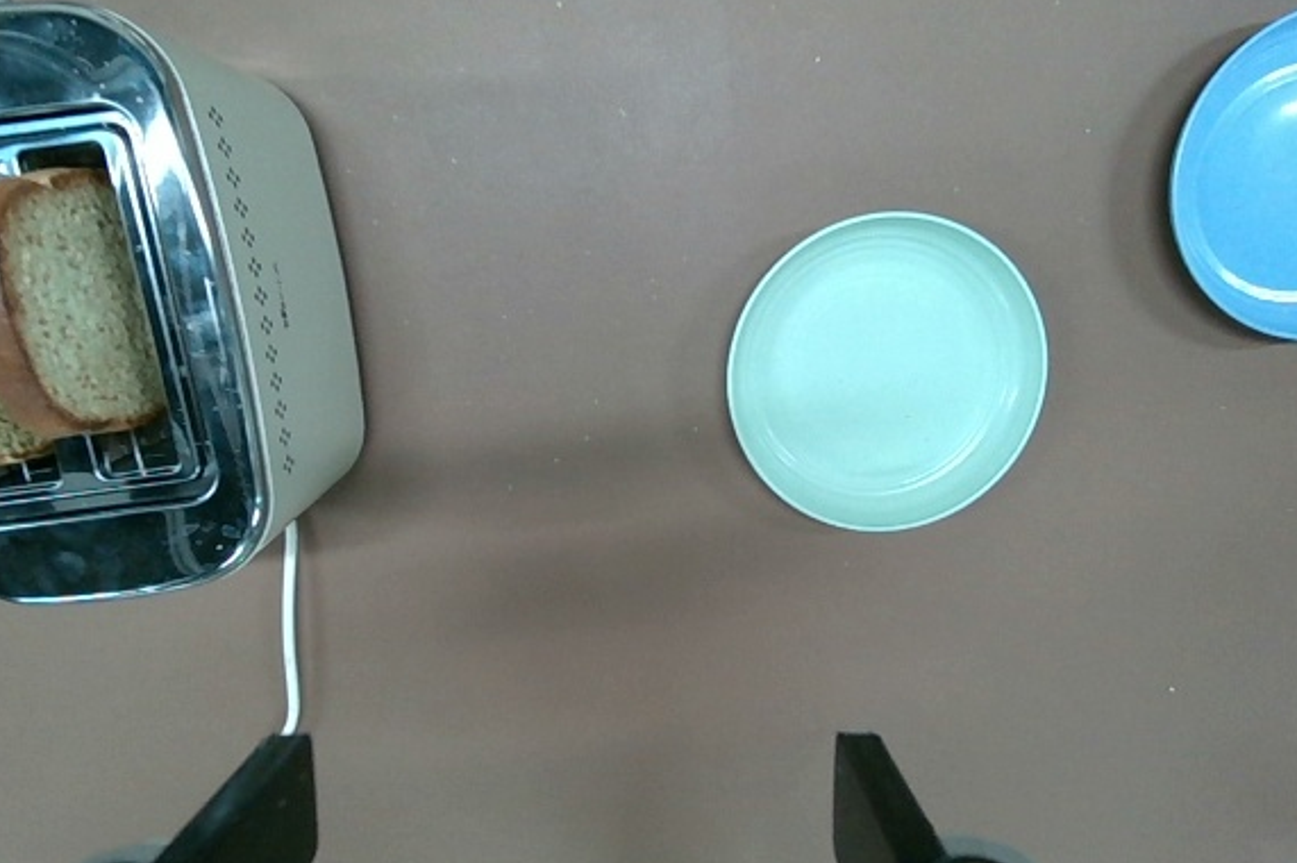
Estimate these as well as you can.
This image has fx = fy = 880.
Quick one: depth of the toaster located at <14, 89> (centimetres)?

34.2 centimetres.

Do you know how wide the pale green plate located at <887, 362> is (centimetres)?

19.7 centimetres.

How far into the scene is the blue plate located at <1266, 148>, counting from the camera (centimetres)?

53.0 centimetres.

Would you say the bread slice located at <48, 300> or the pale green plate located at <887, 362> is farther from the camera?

The pale green plate.

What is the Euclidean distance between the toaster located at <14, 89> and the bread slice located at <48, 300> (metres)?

0.087 metres.

